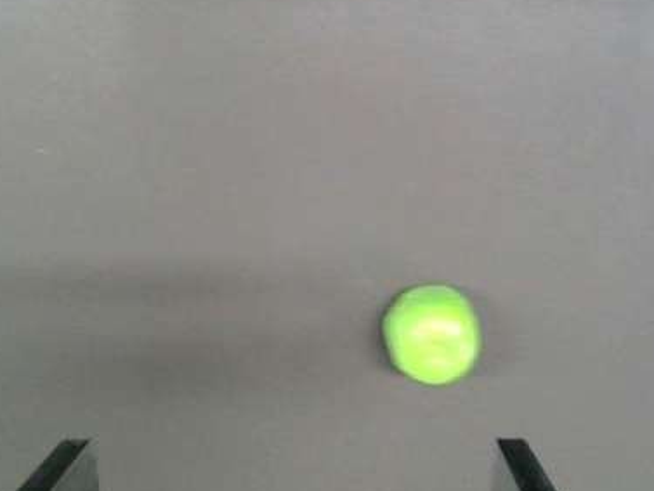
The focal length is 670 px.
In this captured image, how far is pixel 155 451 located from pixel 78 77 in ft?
1.103

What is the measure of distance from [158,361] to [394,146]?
0.278 metres

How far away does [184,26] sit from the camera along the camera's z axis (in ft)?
1.749

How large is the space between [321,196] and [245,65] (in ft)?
0.407

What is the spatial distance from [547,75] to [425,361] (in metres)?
0.249

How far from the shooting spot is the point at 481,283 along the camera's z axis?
0.576 m

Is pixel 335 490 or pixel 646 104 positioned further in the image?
pixel 335 490

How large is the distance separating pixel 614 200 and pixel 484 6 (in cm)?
19.4

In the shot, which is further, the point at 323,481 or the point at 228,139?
the point at 323,481

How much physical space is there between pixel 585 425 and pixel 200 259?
37.2cm

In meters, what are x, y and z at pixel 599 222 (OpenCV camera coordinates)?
(0.229, -0.019, 0.563)

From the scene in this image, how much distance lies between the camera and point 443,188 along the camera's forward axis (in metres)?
0.559

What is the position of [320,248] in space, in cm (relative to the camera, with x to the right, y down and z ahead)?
(-0.6, 0.3, 57.1)

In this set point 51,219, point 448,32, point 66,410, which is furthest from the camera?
point 66,410

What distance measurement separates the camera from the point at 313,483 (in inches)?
24.36

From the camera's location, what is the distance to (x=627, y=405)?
0.598 m

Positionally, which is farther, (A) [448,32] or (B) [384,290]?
(B) [384,290]

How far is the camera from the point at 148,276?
578mm

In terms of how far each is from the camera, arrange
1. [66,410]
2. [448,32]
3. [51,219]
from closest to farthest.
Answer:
[448,32], [51,219], [66,410]

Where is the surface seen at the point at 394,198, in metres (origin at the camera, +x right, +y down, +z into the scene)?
(0.056, -0.039, 0.561)

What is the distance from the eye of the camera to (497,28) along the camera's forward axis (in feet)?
1.742

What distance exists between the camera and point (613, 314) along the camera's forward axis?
581 mm

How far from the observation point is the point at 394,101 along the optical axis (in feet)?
1.785
